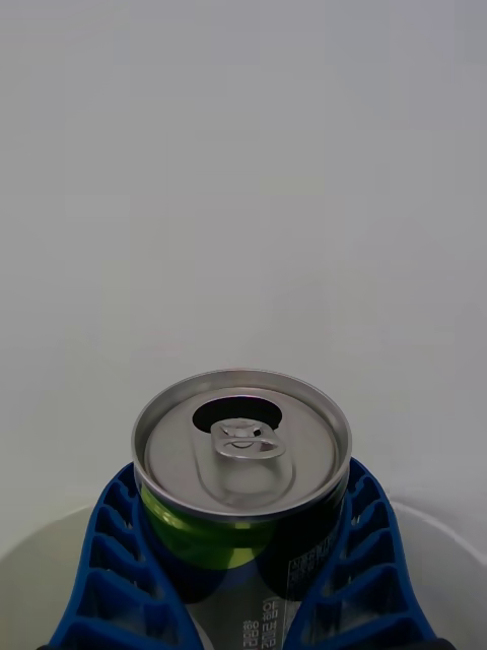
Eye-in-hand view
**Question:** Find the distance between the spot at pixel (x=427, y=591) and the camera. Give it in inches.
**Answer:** 13.4 inches

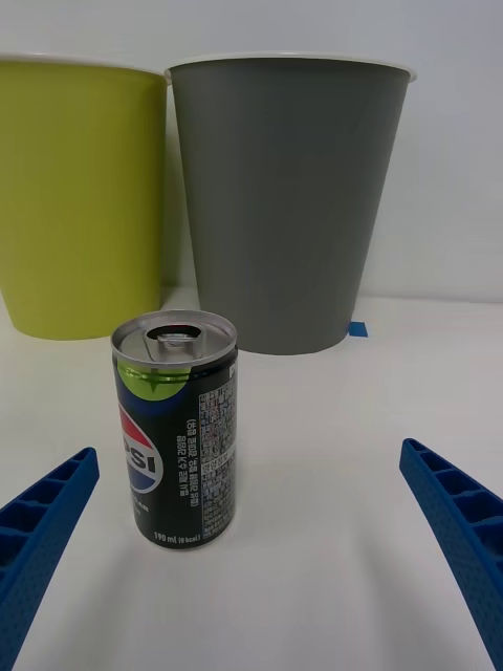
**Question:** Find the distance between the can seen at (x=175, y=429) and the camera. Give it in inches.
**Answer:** 6.3 inches

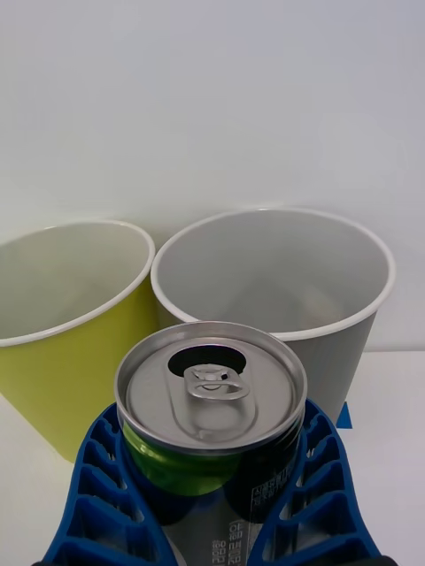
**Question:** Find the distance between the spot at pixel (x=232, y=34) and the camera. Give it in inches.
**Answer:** 11.8 inches

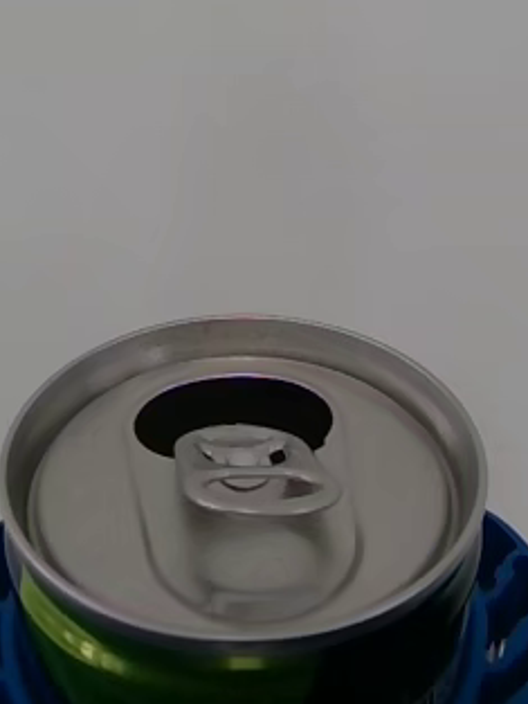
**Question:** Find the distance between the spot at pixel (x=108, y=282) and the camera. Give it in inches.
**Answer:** 8.7 inches

